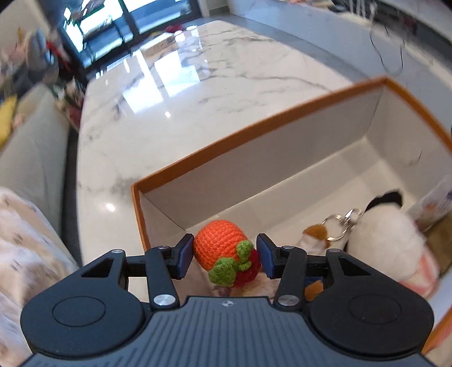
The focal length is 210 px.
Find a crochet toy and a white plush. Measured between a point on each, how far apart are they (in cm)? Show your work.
Crochet toy: pixel (223, 250), depth ≈ 12.9 cm
White plush: pixel (386, 240), depth ≈ 13.8 cm
Difference in the image plane ≈ 13.8 cm
Depth difference = 13.8 - 12.9 = 0.9 cm
Straight-line distance = √(difference in the image plane² + depth difference²) = √(13.8² + 0.9²) = 13.8 cm
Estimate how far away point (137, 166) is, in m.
0.320
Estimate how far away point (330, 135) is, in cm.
21.9
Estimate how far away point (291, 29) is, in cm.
124.7
